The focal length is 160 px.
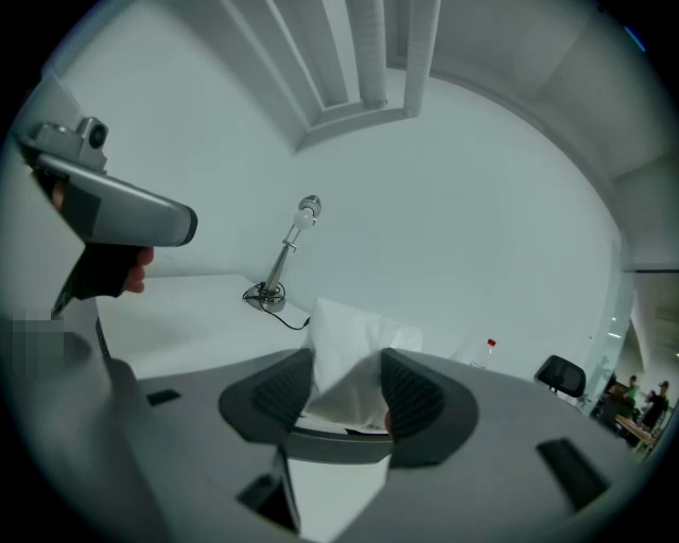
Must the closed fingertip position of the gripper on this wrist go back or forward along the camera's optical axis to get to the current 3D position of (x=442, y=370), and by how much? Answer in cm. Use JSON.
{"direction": "back", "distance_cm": 4.2}

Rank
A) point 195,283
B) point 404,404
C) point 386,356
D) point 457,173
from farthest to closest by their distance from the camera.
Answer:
point 457,173 > point 195,283 > point 386,356 > point 404,404

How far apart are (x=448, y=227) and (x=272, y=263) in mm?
789

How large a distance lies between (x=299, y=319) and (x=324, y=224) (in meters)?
0.404

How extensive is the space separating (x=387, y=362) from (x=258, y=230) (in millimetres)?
818

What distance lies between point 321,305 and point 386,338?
0.057 metres

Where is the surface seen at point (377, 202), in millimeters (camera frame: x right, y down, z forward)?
(143, -281, 622)

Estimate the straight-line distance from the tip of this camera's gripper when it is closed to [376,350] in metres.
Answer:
0.034

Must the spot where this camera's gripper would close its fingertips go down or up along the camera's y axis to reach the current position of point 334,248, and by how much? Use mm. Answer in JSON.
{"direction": "up", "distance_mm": 143}

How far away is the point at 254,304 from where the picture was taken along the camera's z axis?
506 millimetres

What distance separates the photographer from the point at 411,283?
0.591 m

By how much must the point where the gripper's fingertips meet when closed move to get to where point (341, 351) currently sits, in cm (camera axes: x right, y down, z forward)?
(0.6, 0.7, 0.5)

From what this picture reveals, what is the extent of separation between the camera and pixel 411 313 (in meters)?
0.589

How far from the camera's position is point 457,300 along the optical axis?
1.803 feet

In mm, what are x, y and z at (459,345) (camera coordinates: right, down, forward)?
(488, 311, 543)

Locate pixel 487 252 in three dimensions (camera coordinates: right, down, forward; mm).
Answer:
(595, -72, 523)

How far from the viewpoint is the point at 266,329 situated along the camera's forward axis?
434 millimetres

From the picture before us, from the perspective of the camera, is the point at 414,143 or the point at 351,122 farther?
the point at 351,122

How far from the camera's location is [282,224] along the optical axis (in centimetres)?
72.0

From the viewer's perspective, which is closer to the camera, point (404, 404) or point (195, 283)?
point (404, 404)

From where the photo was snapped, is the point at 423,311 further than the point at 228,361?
Yes

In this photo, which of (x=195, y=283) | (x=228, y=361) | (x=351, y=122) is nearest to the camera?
(x=228, y=361)

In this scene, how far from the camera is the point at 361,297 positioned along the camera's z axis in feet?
2.074

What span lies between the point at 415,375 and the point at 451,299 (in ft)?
2.059

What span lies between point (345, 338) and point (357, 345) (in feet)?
0.033

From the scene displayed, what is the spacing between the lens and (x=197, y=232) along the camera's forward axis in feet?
1.526

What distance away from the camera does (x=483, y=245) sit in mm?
527
